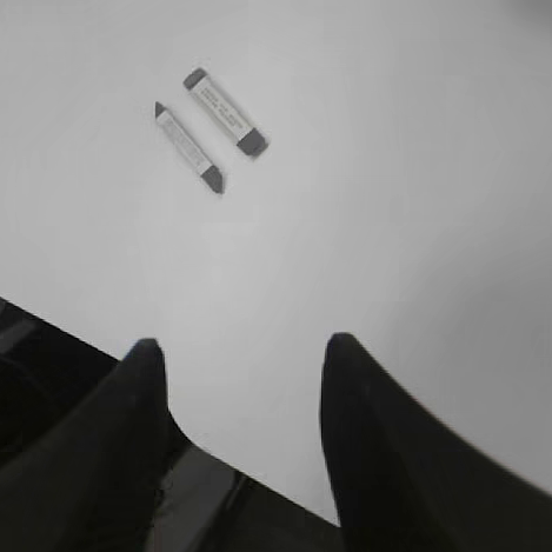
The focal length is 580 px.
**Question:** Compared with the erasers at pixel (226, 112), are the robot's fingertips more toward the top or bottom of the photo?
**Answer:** Bottom

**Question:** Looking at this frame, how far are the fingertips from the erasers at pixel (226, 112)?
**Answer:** About 0.251m

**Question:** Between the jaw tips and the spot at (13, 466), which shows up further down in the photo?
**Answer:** The spot at (13, 466)

